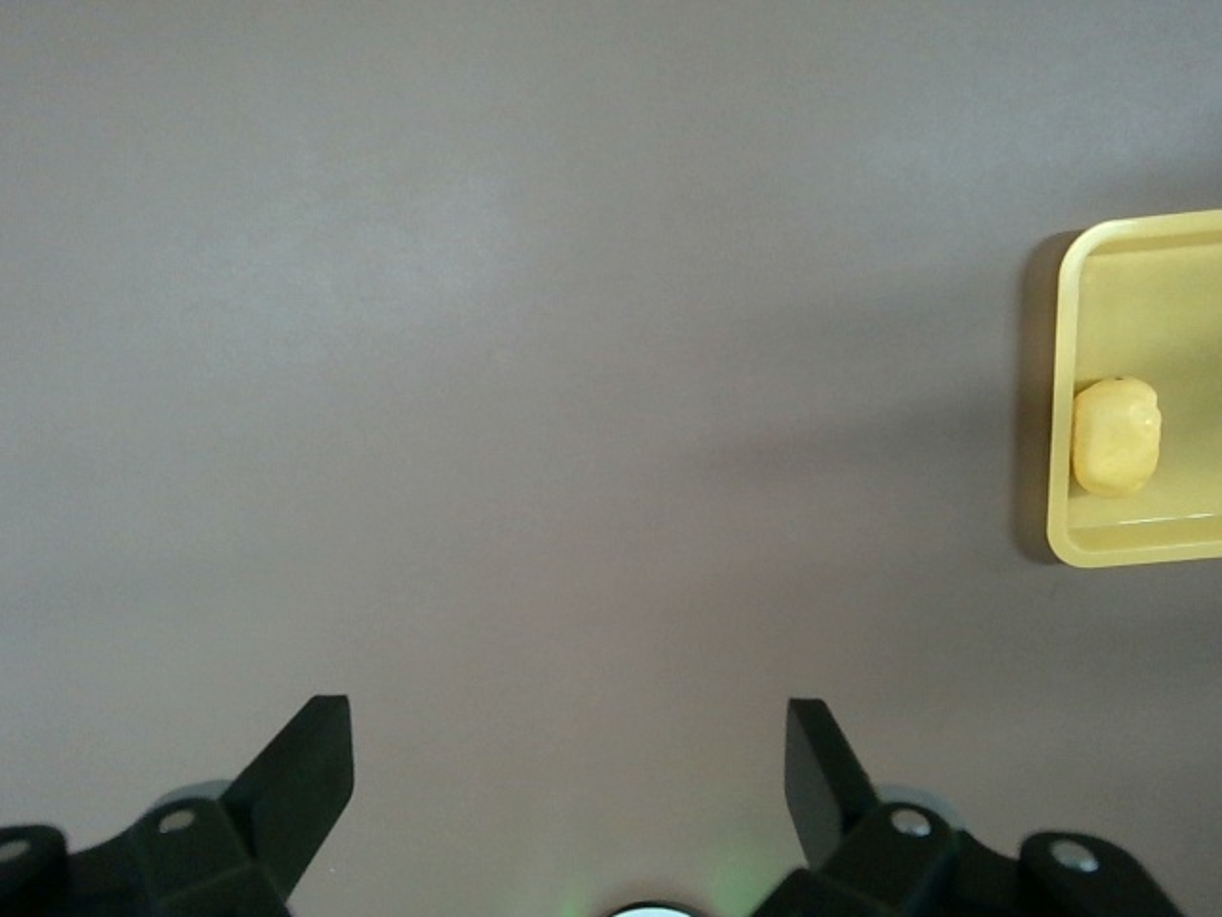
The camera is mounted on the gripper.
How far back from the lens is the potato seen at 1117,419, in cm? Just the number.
53.7
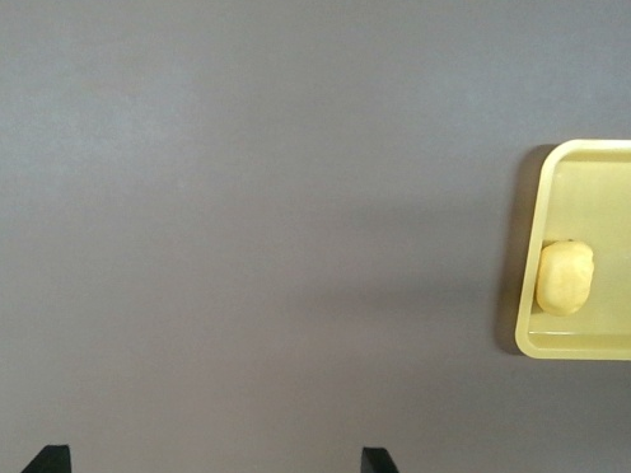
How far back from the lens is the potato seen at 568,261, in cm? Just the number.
56.6
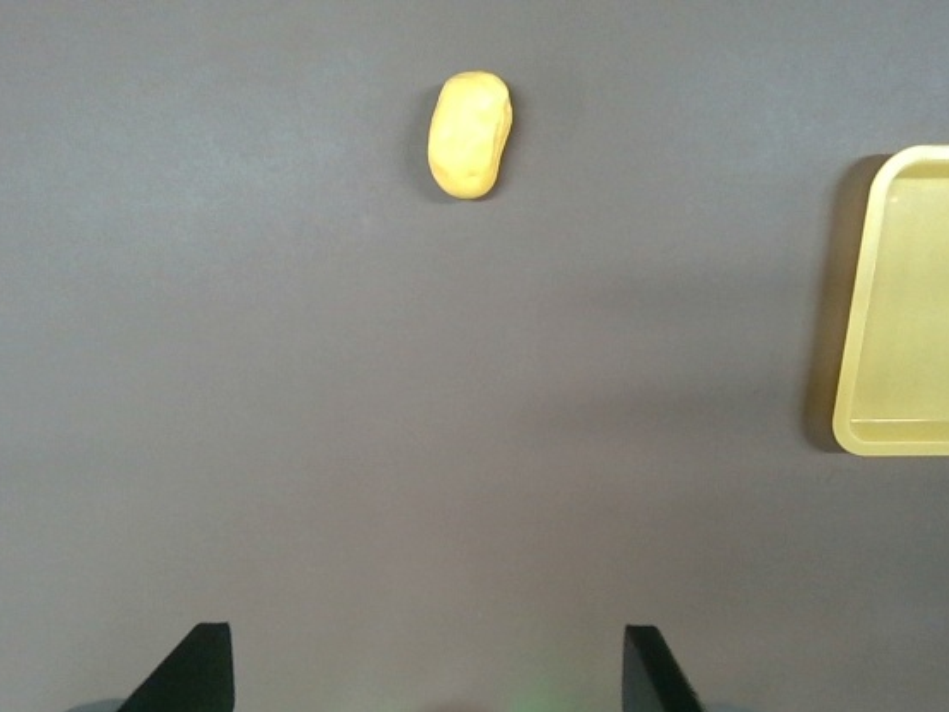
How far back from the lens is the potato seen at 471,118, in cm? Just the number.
48.8
